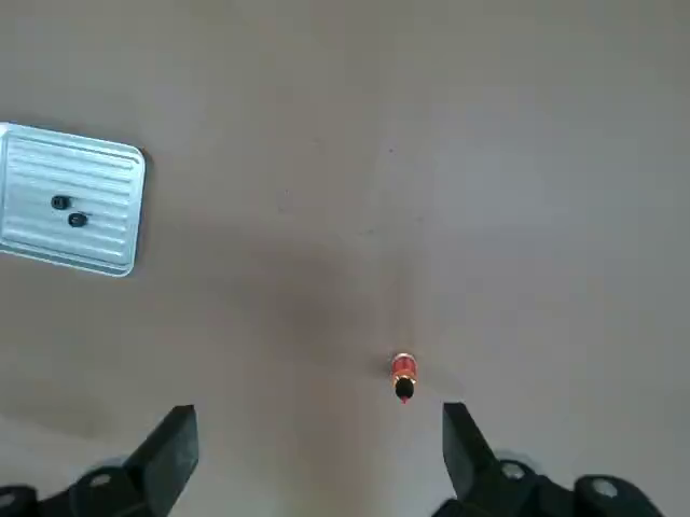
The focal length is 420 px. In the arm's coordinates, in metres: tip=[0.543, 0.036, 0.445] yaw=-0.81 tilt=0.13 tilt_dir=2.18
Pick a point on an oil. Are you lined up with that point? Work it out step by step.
Oil: at (402, 377)
Going straight down, the gripper lands at: (382, 269)
Error right in the image ≈ 0.029 m
Error up in the image ≈ -0.132 m
Image right, in the arm's axes = (cos(yaw), sin(yaw)) = (cos(-0.81), sin(-0.81)) = (0.689, -0.724)
Image up, in the arm's axes = (-sin(yaw), cos(yaw)) = (0.724, 0.689)
Move = error right * image right + error up * image up = 0.029 * (0.689, -0.724) + (-0.132) * (0.724, 0.689) = (-0.076, -0.112) m
Target = tip + move = (0.543, 0.036) + (-0.076, -0.112) = (0.467, -0.076) m
Distance to move = sqrt((-0.076)^2 + (-0.112)^2) = 0.135 m
Lined up (within 0.02 m)? 0.135 >= 0.02, so no
